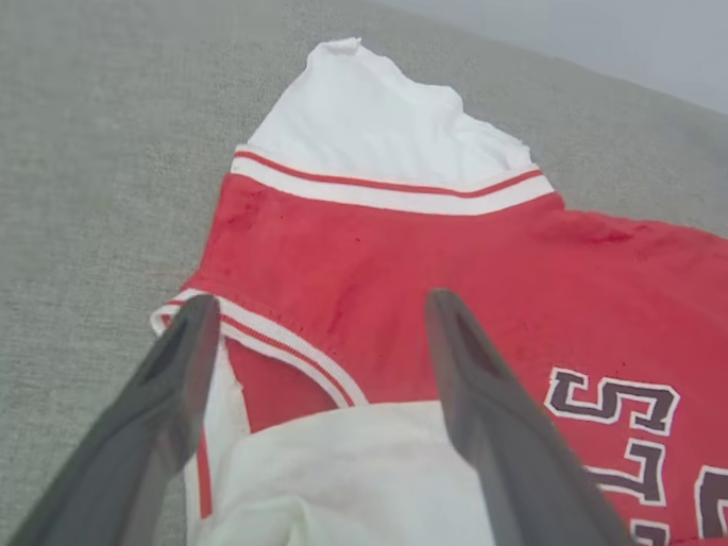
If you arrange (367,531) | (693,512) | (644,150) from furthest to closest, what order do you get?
(644,150)
(693,512)
(367,531)

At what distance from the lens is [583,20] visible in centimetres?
60.0

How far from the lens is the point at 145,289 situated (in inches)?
7.83

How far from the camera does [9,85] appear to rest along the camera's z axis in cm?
23.1

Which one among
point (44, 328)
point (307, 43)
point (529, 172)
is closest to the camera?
point (44, 328)

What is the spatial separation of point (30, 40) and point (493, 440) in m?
0.294

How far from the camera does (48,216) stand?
7.94 inches

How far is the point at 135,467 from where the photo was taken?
68mm

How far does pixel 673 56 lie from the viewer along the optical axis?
2.124 feet

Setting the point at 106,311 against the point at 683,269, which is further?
the point at 683,269

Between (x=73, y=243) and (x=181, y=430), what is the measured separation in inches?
5.95

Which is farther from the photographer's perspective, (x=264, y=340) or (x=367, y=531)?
(x=264, y=340)

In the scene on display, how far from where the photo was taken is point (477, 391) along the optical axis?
0.080 metres

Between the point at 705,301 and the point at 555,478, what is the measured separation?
0.290 metres

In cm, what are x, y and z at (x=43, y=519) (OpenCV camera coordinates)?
(-3.8, 2.9, 5.9)

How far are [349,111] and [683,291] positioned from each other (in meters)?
0.214

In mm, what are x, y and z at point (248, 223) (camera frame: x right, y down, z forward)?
(-50, -22, 222)

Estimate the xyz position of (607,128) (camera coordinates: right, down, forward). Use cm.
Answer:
(17.6, -10.6, 38.3)

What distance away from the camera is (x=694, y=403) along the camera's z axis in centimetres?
25.9

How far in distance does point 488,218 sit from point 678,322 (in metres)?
0.119

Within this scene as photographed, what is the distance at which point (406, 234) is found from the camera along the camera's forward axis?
25.1 cm

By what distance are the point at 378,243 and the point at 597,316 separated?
0.391 feet

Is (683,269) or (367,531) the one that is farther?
(683,269)
